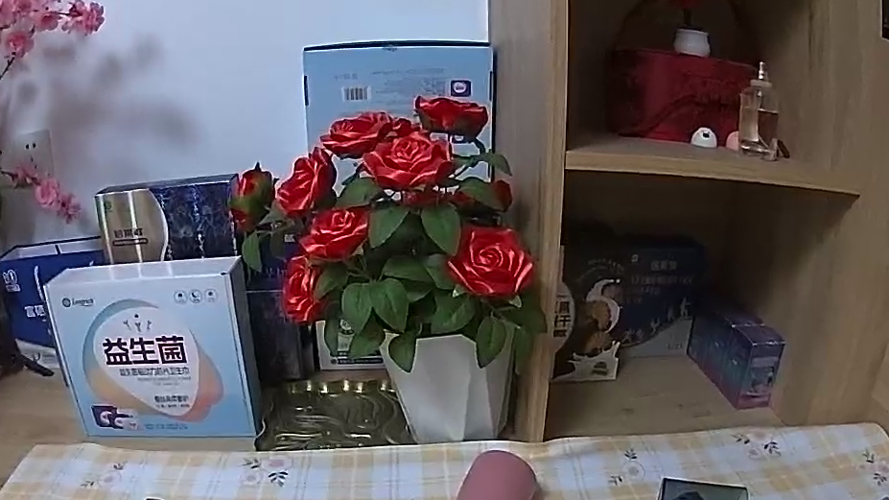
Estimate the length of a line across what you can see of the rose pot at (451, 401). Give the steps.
Actual span: about 13.1 cm
Opposite edges: (397, 391), (509, 384)
Span in the image = sqrt((509 - 397)^2 + (391 - 384)^2) = 112 px
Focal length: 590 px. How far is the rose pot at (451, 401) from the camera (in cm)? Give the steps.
Distance from the camera = focal length * actual span / span in the image = 590 * 13.1 / 112 = 69.0 cm
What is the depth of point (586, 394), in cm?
85.3
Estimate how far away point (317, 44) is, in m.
0.823
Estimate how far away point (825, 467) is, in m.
0.616
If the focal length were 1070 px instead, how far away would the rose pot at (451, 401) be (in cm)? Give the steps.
Distance from the camera = focal length * actual span / span in the image = 1070 * 13.1 / 112 = 125.2 cm
